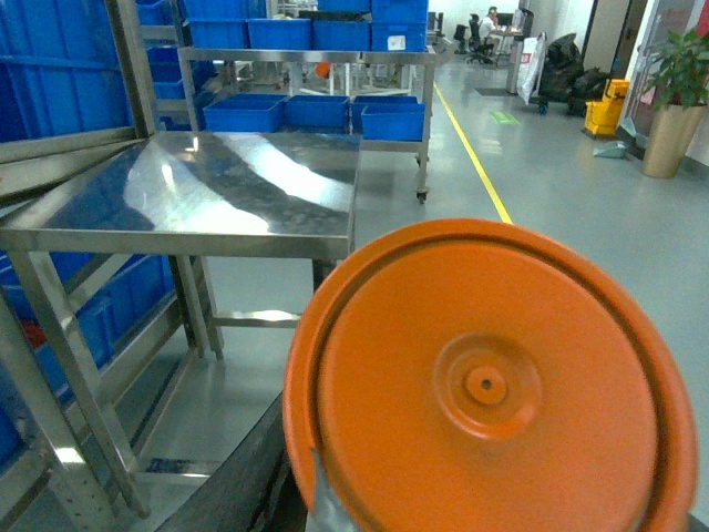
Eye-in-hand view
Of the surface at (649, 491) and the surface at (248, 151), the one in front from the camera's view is the surface at (649, 491).
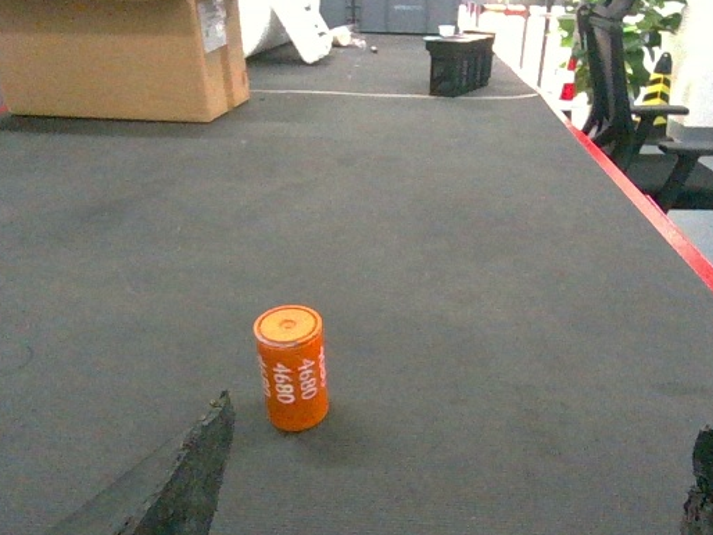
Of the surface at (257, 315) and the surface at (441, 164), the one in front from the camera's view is the surface at (257, 315).
